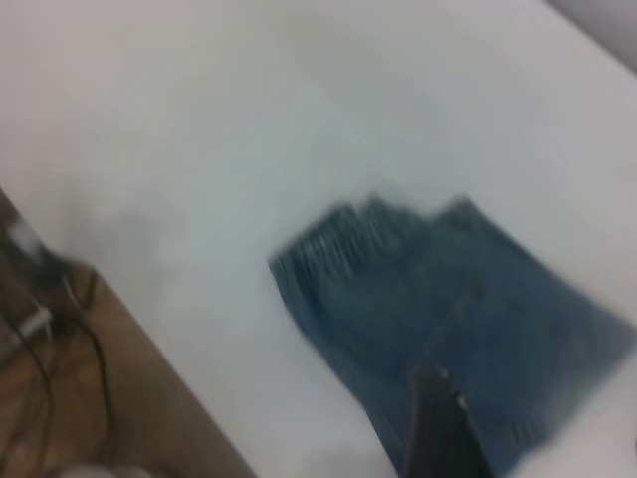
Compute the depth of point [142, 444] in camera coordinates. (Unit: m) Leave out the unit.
0.528
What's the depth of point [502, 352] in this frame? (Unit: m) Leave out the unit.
0.524
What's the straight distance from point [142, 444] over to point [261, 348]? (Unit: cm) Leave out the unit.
13.0
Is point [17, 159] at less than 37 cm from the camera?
No.
